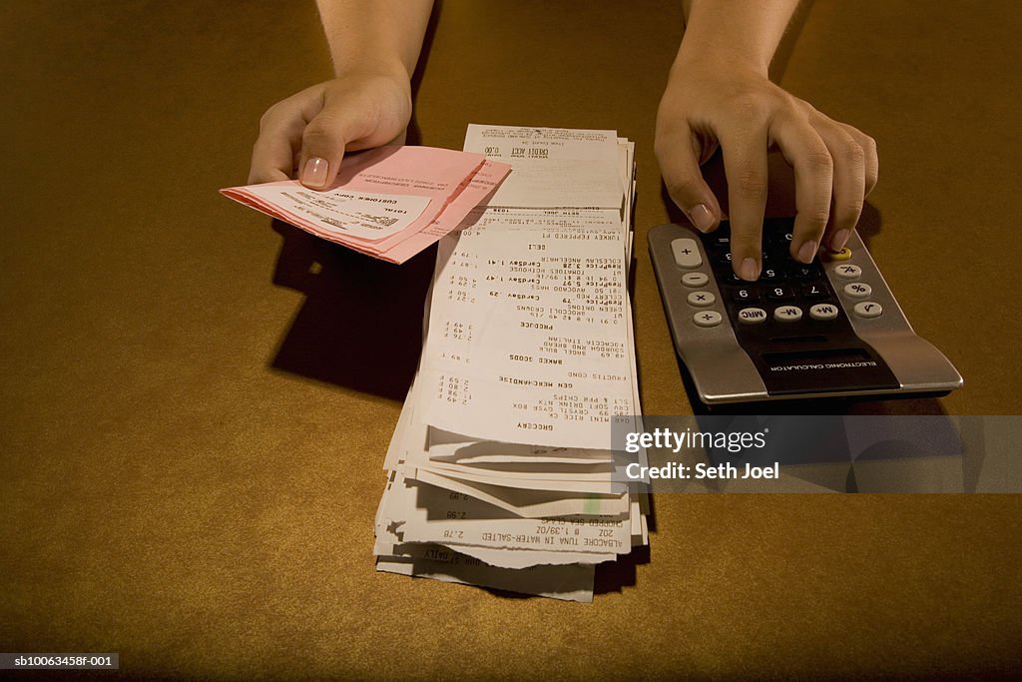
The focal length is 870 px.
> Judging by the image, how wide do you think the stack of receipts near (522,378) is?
101 millimetres
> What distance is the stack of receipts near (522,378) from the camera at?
401 millimetres
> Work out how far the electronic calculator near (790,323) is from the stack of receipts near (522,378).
133 millimetres
